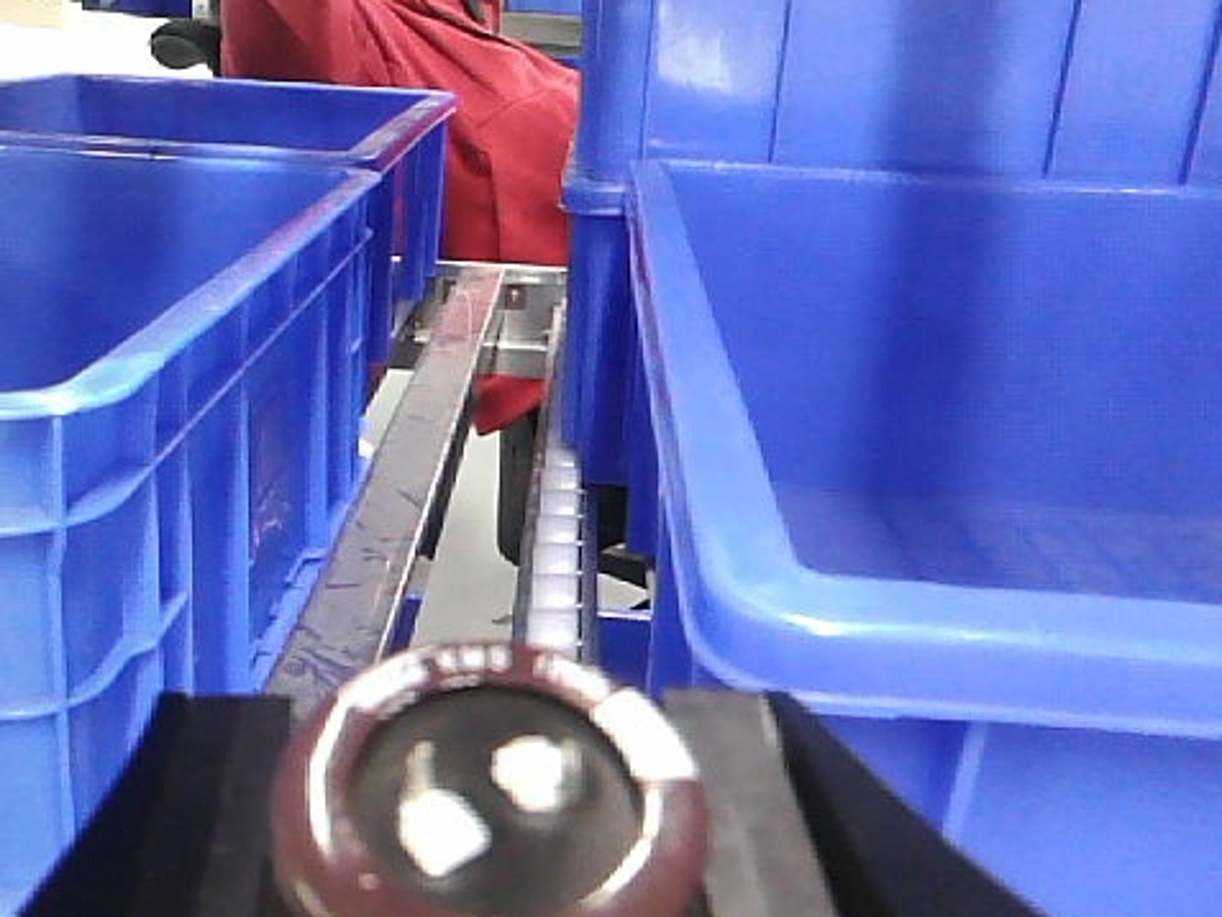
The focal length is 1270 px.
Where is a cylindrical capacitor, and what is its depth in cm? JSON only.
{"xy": [490, 808], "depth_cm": 8.5}
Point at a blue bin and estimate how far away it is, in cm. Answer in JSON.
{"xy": [6, 411], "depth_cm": 27.0}
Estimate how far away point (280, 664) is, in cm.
47.5
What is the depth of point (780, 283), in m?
0.624
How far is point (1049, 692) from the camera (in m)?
0.187
